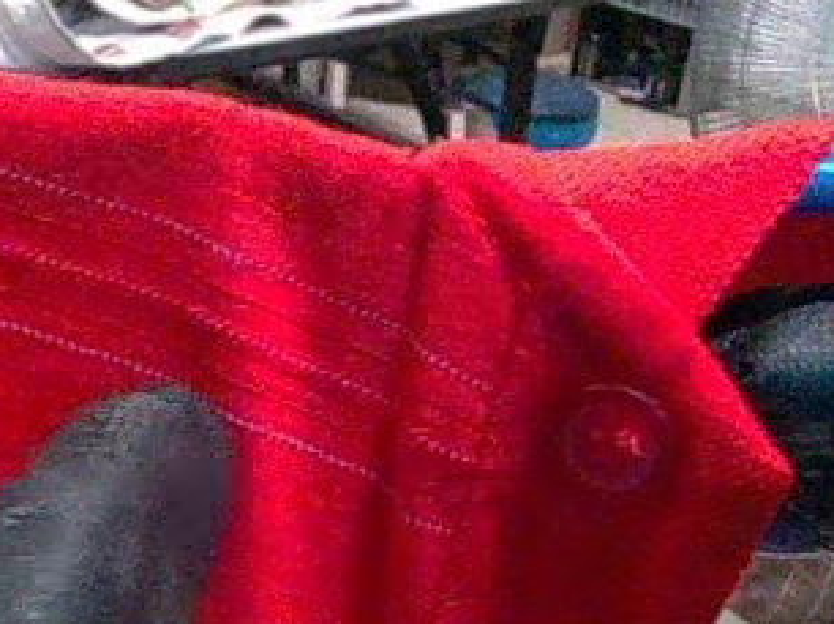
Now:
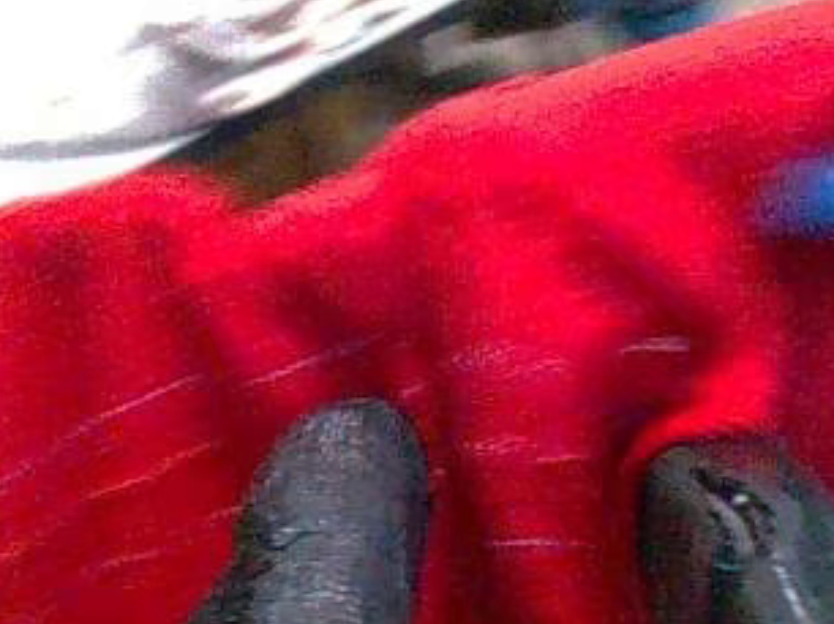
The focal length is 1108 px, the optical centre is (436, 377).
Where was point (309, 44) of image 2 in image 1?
[197, 25]
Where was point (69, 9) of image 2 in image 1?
out of view
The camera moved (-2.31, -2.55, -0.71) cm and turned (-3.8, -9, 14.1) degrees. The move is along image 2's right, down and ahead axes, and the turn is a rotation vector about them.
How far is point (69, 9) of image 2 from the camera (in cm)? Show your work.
In image 1: out of view, so can't triangulate
Estimated depth ≈ 84.8 cm
